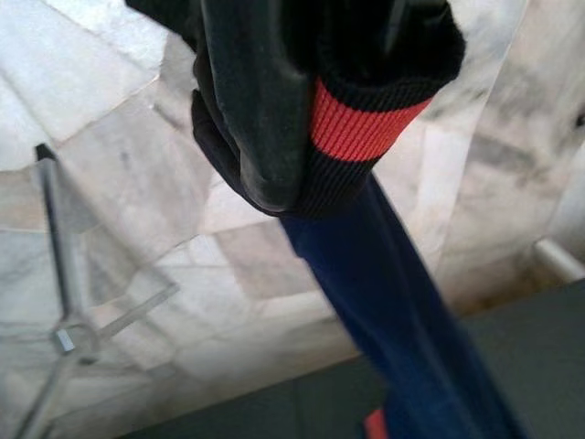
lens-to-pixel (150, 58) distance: 63 centimetres
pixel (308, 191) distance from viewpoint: 7 centimetres
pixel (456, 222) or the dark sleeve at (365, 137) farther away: Pixel (456, 222)
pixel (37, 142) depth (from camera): 68 centimetres
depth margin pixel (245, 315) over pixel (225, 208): 19 centimetres
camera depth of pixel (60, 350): 52 centimetres
